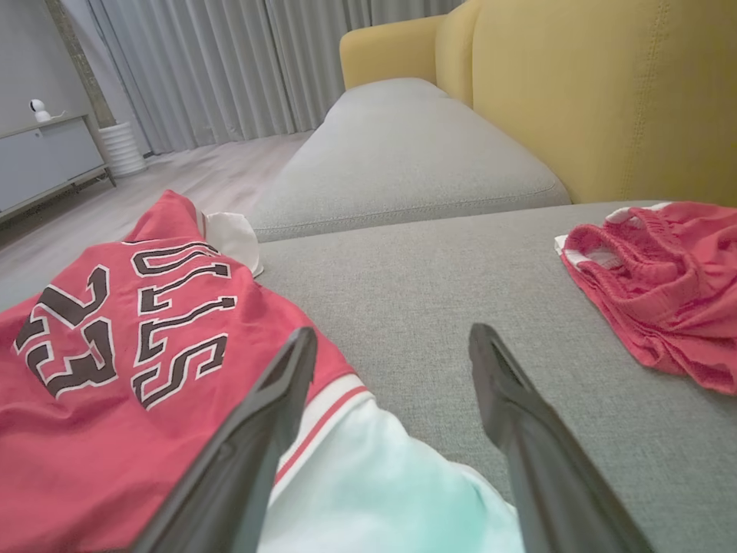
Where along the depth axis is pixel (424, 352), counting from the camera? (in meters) 0.23 m
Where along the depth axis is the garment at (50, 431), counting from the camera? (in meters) 0.21 m
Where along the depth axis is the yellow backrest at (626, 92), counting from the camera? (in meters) 0.47 m
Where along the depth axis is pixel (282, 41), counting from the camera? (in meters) 3.30 m
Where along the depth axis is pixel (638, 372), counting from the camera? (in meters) 0.19 m
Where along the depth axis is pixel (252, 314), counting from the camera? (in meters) 0.22 m
